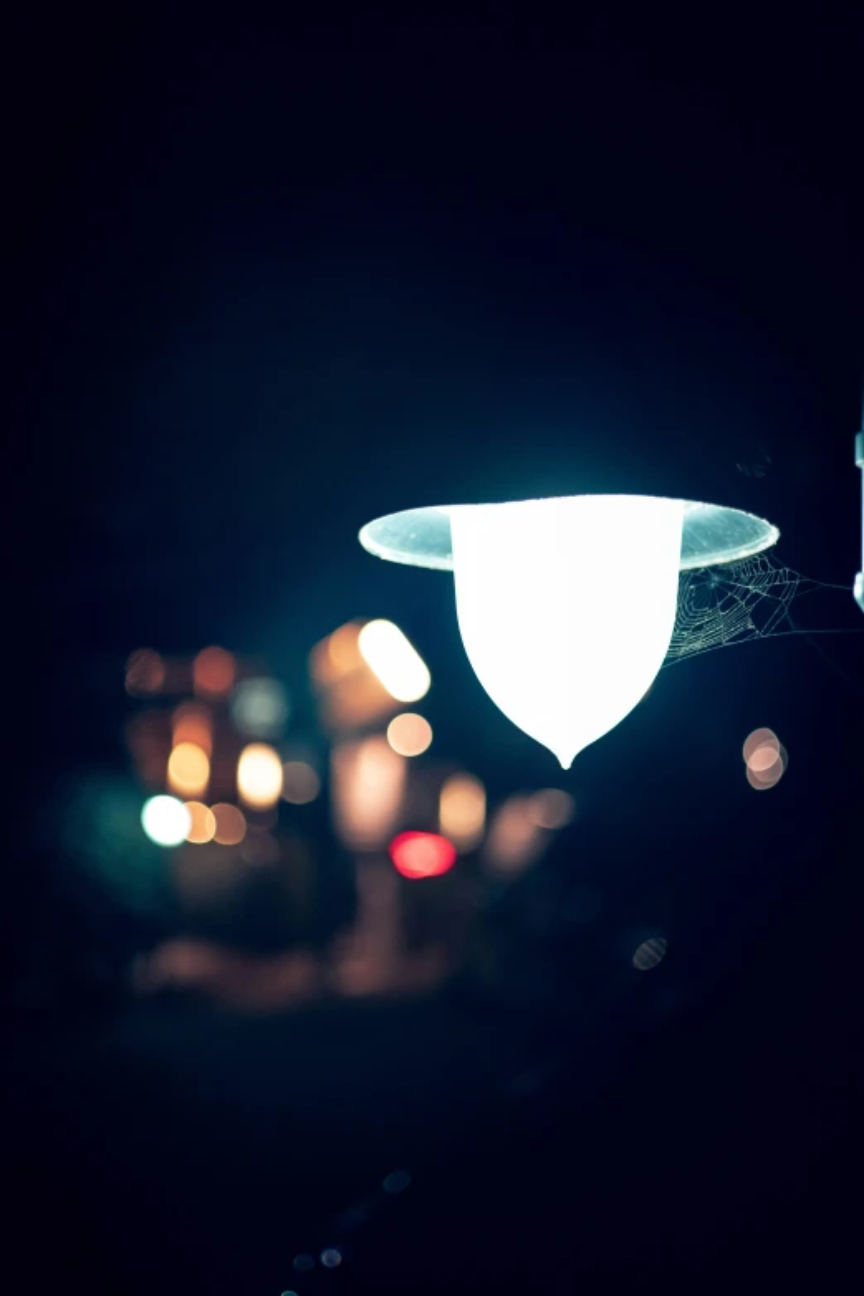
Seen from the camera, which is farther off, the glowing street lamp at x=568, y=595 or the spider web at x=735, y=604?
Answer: the spider web
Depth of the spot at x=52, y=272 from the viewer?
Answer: 1412mm
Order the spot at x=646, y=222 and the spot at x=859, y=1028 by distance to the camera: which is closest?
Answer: the spot at x=646, y=222
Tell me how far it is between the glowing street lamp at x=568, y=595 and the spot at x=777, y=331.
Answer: 246mm
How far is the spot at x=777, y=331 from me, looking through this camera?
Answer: 859mm
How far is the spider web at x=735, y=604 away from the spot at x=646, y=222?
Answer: 487mm
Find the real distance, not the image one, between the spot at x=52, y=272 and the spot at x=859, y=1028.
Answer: 1291mm
